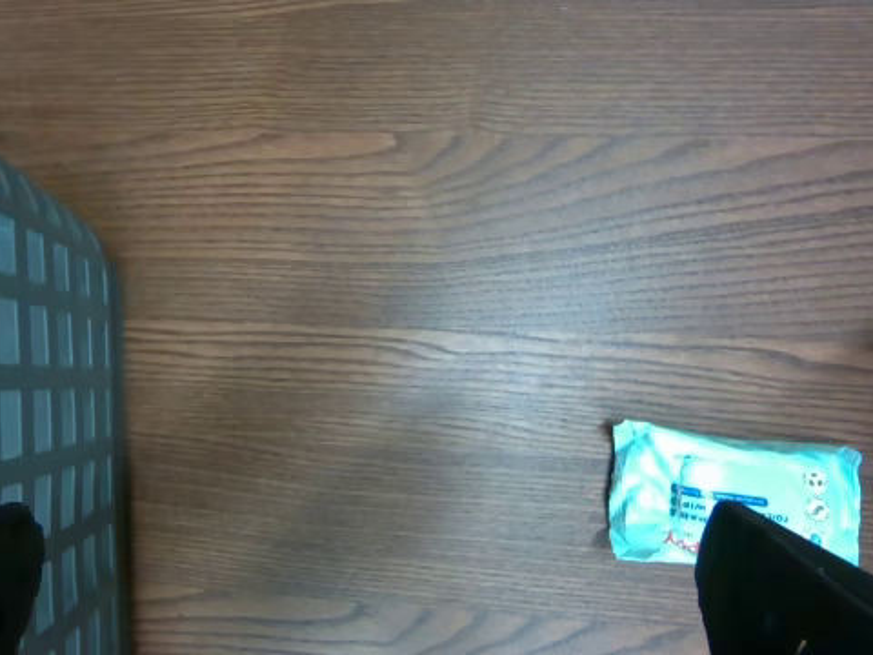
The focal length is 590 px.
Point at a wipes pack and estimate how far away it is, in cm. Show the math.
Position in the image: (679, 472)
Edge pixels: (611, 489), (859, 502)
Apparent size = √((859 − 611)² + (502 − 489)²) = 248 px
True size ≈ 12.7 cm
Distance = focal length × true size / apparent size = 590 × 12.7 / 248 = 30.2 cm
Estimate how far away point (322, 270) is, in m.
0.366
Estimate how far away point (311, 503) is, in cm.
35.5
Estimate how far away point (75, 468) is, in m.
0.279
